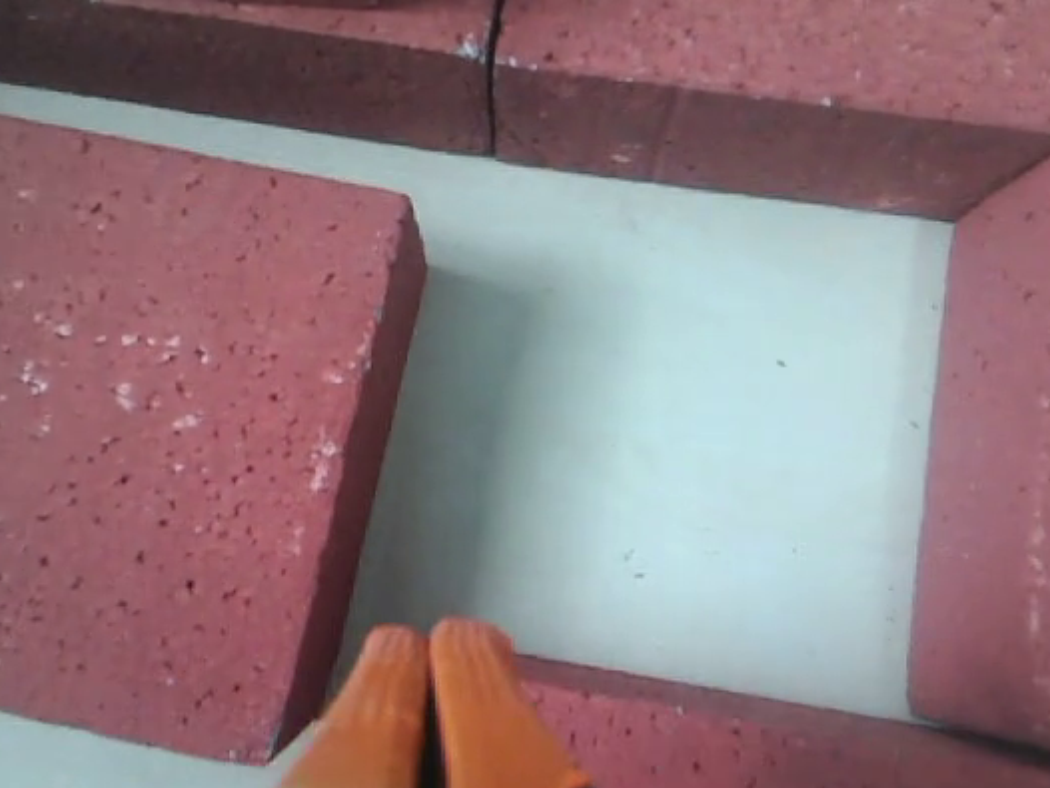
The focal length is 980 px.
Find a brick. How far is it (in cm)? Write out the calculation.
Position in the image: (102, 364)
Edge pixels: (10, 711), (121, 143)
Span in pixels = √((121 − 10)² + (711 − 143)²) = 579 px
Real span ≈ 11.6 cm
Depth = focal length × real span / span in pixels = 980 × 11.6 / 579 = 19.6 cm
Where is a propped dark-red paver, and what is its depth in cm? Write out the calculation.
Position in the image: (997, 573)
Edge pixels: (994, 196), (994, 733)
Span in pixels = 733 − 196 = 537 px
Real span ≈ 11.3 cm
Depth = focal length × real span / span in pixels = 980 × 11.3 / 537 = 20.6 cm
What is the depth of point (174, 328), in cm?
19.9
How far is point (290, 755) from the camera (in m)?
0.233
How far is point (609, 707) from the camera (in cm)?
18.3
